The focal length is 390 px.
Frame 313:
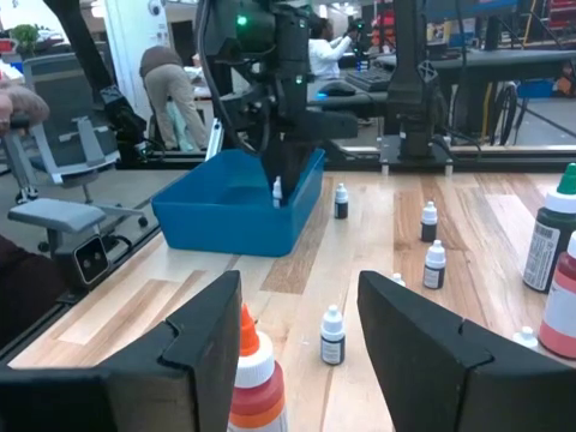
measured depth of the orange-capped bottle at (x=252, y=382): 19 centimetres.
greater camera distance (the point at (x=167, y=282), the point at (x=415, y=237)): The point at (x=415, y=237).
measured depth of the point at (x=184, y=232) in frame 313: 48 centimetres.
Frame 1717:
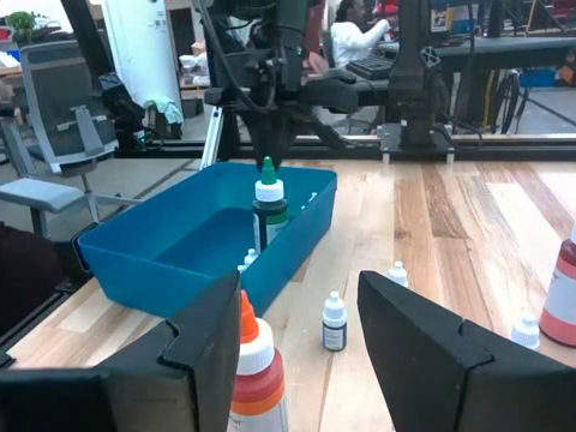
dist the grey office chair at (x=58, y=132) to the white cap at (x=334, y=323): 148 centimetres.
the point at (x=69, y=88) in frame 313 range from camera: 179 centimetres.
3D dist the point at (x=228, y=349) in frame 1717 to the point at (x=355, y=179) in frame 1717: 58 centimetres.
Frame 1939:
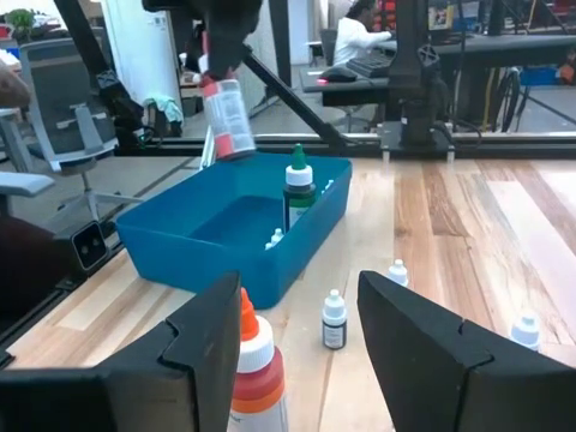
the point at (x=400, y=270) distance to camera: 33 centimetres.
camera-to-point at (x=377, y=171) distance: 66 centimetres.
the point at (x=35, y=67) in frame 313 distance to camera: 170 centimetres.
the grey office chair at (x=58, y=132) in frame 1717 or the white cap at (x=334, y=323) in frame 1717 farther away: The grey office chair.
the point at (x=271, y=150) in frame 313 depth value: 46 centimetres.
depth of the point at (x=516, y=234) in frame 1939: 45 centimetres.
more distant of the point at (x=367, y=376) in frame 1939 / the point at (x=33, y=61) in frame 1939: The point at (x=33, y=61) in frame 1939.
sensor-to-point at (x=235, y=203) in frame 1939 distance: 58 centimetres.
